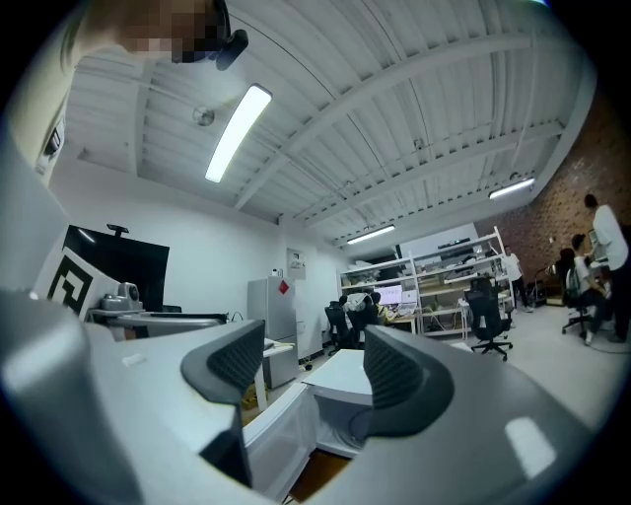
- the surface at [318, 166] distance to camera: 232 centimeters
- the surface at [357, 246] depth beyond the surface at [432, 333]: 264 centimeters
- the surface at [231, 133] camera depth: 121 centimeters
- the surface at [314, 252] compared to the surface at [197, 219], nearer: the surface at [197, 219]
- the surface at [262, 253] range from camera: 283 centimeters
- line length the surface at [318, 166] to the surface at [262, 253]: 192 centimeters
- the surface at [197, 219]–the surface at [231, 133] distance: 161 centimeters
